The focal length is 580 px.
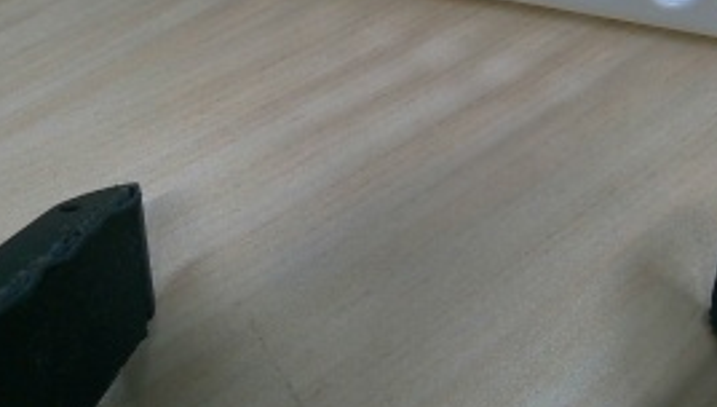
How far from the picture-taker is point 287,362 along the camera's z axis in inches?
3.76

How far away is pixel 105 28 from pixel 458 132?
0.078 m

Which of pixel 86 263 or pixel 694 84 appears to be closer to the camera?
pixel 86 263

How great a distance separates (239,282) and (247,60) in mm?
47

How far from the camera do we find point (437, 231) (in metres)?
0.103

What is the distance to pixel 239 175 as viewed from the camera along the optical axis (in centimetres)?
10.8

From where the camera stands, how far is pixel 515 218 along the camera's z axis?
4.09 inches

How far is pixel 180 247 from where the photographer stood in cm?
10.3

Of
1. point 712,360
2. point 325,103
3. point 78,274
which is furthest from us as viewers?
point 325,103

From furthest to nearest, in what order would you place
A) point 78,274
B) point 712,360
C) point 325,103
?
point 325,103, point 712,360, point 78,274

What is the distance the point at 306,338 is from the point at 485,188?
4.2cm

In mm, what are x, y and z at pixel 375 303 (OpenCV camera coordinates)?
(3, 17, 99)

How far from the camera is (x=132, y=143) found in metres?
0.112

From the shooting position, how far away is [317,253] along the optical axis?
4.02 inches

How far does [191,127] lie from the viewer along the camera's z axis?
11.3cm

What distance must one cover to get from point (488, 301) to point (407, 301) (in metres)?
0.014

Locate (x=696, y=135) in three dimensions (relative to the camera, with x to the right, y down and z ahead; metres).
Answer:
(0.066, -0.013, 0.110)

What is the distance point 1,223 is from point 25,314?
0.057 meters

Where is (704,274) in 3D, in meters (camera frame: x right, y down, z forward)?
(0.060, 0.012, 0.099)

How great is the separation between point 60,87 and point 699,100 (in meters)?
0.129

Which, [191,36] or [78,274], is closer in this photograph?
[78,274]

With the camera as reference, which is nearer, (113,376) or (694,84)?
(113,376)

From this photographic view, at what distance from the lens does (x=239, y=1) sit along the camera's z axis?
4.91 inches
